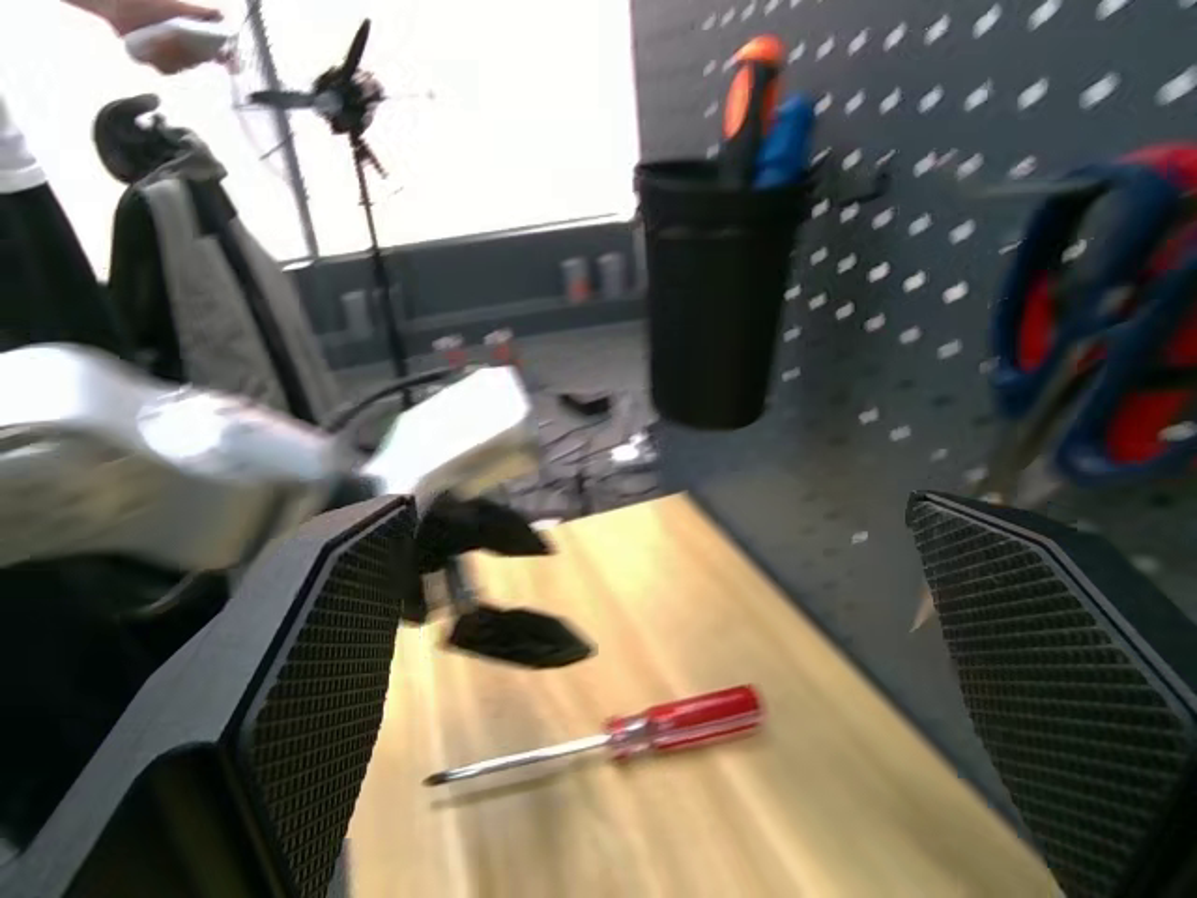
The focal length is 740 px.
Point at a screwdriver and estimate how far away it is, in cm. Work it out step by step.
Position in the image: (679, 724)
Opposite edges: (425, 784), (762, 705)
Size in pixels = √((762 − 425)² + (784 − 705)²) = 346 px
Real size ≈ 18.0 cm
Distance = focal length × real size ÷ size in pixels = 740 × 18.0 ÷ 346 = 38.5 cm
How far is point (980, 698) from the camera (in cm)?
8.8
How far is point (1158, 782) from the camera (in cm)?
6.1
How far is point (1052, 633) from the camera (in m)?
0.074
